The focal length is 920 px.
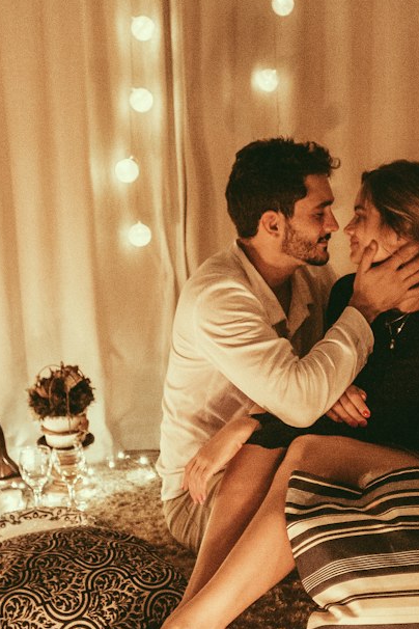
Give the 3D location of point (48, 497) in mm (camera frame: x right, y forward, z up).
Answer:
(-421, 2579, -484)

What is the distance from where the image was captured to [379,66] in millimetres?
2981

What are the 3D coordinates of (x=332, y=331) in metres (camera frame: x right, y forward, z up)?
(0.26, 1.91, -0.03)

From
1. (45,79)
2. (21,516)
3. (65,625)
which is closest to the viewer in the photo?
(65,625)

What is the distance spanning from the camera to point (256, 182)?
2071 millimetres

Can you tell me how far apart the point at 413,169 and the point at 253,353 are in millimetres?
578

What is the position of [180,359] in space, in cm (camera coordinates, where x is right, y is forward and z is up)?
(-6, 215, -10)

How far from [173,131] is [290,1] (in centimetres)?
56

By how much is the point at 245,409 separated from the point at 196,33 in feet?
4.06

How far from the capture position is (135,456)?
9.52ft

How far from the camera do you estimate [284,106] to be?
2.90 m

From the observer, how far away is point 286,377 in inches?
72.8

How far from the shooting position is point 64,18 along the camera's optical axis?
8.77ft

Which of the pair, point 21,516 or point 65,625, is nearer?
point 65,625

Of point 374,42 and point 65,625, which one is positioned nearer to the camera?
point 65,625

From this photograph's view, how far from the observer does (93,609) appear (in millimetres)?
1720

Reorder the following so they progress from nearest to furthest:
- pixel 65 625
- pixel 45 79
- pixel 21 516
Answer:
1. pixel 65 625
2. pixel 21 516
3. pixel 45 79

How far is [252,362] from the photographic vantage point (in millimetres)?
1890

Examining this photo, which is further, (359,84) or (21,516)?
(359,84)

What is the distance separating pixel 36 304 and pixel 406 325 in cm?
122

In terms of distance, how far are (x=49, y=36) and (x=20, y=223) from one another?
0.54 metres

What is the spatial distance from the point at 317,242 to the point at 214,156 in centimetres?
84

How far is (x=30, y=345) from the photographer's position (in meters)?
2.78
